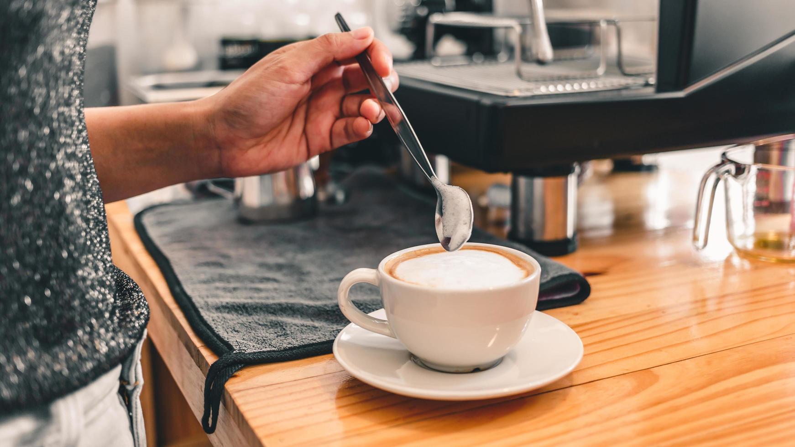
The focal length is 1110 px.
For the white saucer seen at (499, 380) versus the black cloth mat seen at (294, 270), closer to the camera is the white saucer.
For the white ceramic coffee cup seen at (448, 315) versus the chrome machine part seen at (545, 210), closer to the camera is the white ceramic coffee cup.
For pixel (23, 141) versus the stainless steel spoon seen at (446, 194), closer to the camera is pixel (23, 141).
For pixel (752, 309) versus pixel (515, 290), closer to the camera is pixel (515, 290).
Measured in 3D, the distance from the white saucer seen at (499, 380) to the chrome machine part seen at (545, 210) is 29 centimetres.
The white ceramic coffee cup seen at (448, 315) lies at a distance from the stainless steel spoon seen at (446, 194) of about 11 centimetres.
The camera is separated from pixel (421, 93) by 91 centimetres.
